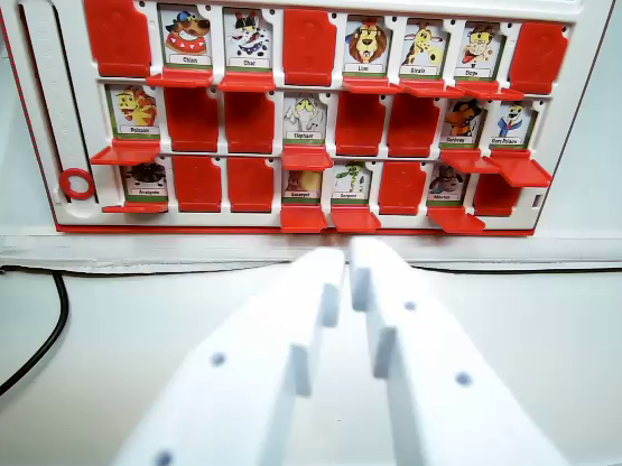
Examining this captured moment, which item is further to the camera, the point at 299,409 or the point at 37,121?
the point at 299,409

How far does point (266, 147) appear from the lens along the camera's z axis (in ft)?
0.75

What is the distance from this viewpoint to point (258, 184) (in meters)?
0.24

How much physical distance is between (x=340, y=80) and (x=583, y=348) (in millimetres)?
248

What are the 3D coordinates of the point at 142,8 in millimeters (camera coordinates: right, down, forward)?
(-83, -111, 184)

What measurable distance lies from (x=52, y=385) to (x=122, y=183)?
12.7 centimetres

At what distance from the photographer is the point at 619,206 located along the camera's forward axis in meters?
0.30

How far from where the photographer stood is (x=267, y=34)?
198mm

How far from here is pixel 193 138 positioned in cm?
22.1

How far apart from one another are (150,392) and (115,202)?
0.12 meters

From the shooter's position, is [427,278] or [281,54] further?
[427,278]

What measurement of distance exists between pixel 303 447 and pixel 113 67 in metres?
0.24

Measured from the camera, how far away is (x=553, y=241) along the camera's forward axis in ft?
0.94

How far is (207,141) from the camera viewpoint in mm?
223

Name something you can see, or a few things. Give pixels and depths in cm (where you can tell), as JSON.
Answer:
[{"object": "white game board", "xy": [40, 102], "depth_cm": 20.3}, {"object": "black cable", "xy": [46, 346]}, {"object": "red ring slider", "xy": [76, 183]}]

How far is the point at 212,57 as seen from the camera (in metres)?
0.20

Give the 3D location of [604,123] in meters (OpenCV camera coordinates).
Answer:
(0.233, -0.087, 0.309)

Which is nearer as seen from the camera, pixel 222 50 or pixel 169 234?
pixel 222 50
